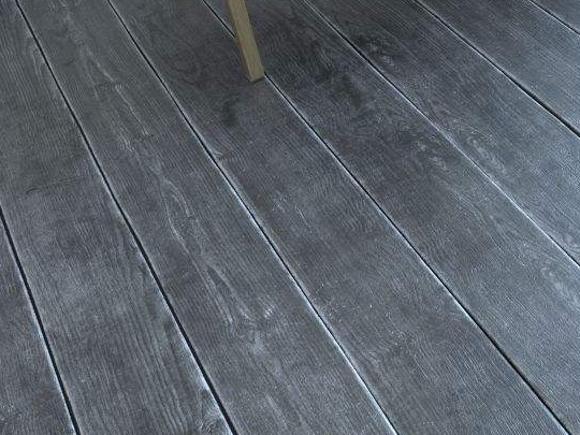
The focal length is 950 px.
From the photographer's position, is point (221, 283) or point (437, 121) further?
point (437, 121)

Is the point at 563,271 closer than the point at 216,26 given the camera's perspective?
Yes

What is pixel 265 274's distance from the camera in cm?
146

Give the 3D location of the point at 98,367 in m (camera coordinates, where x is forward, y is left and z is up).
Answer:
(1.41, 0.26, -0.20)

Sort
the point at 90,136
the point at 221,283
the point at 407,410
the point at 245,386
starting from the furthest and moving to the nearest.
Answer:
the point at 90,136 > the point at 221,283 > the point at 245,386 > the point at 407,410

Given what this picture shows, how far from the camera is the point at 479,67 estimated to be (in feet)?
5.50

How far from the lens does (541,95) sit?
1.60m

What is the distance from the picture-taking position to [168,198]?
162 cm

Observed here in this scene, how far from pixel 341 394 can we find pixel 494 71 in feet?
2.23

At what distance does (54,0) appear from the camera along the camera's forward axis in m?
2.14

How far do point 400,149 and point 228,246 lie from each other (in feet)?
1.05

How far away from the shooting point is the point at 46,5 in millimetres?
2126

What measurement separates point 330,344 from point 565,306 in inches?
12.8

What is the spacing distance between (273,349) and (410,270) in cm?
22

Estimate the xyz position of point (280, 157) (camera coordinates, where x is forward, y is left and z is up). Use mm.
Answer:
(1627, 16, 102)

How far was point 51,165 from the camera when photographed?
1.74 metres

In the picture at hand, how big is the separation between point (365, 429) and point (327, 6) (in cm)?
95

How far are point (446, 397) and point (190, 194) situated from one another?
58 centimetres

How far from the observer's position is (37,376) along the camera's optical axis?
4.67 feet

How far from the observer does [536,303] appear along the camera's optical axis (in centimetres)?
131

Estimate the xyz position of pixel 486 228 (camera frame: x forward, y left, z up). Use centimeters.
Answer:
(142, -29, -2)

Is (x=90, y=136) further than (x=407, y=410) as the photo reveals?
Yes

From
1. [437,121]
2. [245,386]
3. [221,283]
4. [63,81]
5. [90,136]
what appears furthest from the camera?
[63,81]
